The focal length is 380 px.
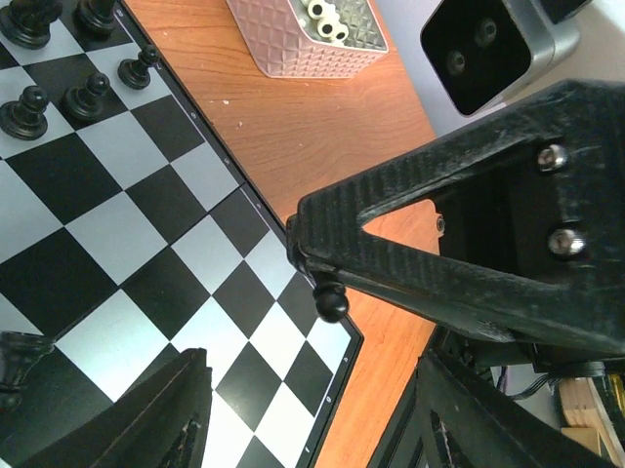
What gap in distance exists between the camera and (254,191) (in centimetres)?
23.9

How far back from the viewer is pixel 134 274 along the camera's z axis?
6.51 inches

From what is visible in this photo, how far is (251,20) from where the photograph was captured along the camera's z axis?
0.296 metres

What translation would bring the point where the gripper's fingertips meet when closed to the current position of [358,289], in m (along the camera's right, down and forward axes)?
(0.013, -0.019, 0.014)

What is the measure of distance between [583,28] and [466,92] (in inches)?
1.56

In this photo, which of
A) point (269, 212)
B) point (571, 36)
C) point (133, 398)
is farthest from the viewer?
point (269, 212)

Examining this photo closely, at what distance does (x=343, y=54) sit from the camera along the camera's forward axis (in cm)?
33.9

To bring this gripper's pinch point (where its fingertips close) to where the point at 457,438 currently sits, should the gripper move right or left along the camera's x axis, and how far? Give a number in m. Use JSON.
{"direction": "right", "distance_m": 0.026}

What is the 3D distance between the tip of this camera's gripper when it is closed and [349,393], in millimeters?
193

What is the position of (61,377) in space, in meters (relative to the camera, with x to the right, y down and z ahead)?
(-0.088, 0.051, 0.134)

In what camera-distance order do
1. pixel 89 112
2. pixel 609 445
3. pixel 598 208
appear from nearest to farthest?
1. pixel 598 208
2. pixel 89 112
3. pixel 609 445

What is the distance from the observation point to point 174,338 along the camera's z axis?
6.69 inches

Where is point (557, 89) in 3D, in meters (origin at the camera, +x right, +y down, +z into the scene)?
(0.061, -0.036, 0.092)

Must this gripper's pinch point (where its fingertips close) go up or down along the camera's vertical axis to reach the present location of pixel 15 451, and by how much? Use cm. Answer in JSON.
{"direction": "down", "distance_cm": 3.4}

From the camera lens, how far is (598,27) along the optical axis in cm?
11.8

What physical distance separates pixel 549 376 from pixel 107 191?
0.405m

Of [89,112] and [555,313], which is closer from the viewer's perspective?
[555,313]

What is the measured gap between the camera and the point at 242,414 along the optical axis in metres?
0.184

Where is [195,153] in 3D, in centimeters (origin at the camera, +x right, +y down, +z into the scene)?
(-6.3, -4.6, 21.3)

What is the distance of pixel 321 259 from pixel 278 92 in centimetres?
26.3

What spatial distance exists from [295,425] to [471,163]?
17.1 centimetres

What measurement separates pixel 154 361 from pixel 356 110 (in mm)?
343

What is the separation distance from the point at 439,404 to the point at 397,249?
0.035m

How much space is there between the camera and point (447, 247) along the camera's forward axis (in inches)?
5.28

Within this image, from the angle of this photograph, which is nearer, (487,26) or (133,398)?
(133,398)

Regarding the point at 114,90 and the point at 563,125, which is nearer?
the point at 563,125

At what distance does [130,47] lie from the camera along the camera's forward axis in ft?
0.660
